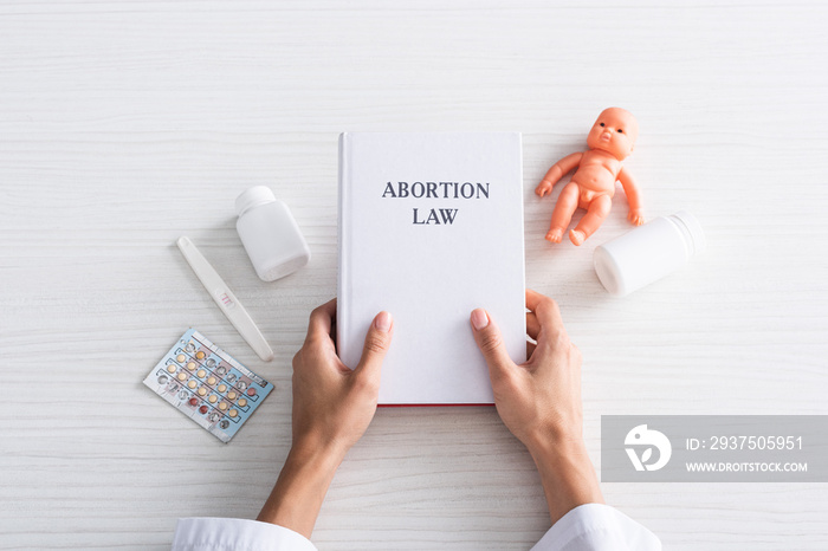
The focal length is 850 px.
width of the white pill bottle @ (648, 252) in scene:
4.7 cm.
width of the white book @ (432, 255) in scene:
14.5 cm.
width of the plastic baby doll @ (595, 177) in scene:
7.8 cm.
width of the birth control blister pack @ (207, 384) in scene:
6.3 cm.
the plastic baby doll @ (595, 177) depth from viewpoint:
73.8 cm.
the plastic baby doll @ (595, 177) actual length:
12.8 cm.
real-world larger the white book @ (432, 255)/the white pill bottle @ (648, 252):
The white book.
